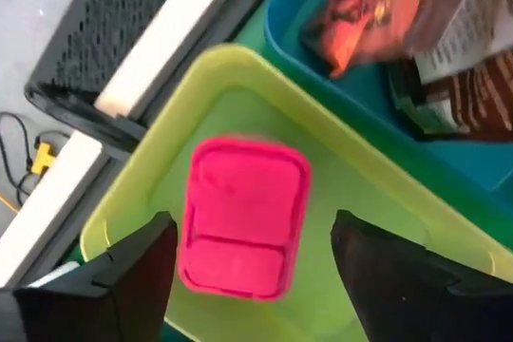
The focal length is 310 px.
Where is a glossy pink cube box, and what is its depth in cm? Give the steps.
Location: (244, 216)
Opposite edges: (232, 296), (255, 140)
Apparent span = √((255 - 232)² + (296 - 140)²) = 158 px
True span ≈ 6.3 cm
Depth = focal length · true span / apparent span = 310 · 6.3 / 158 = 12.4 cm
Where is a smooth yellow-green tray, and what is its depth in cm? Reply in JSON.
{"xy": [374, 190], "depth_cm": 19.8}
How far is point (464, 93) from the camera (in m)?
0.121
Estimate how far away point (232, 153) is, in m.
0.115
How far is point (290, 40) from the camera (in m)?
0.183
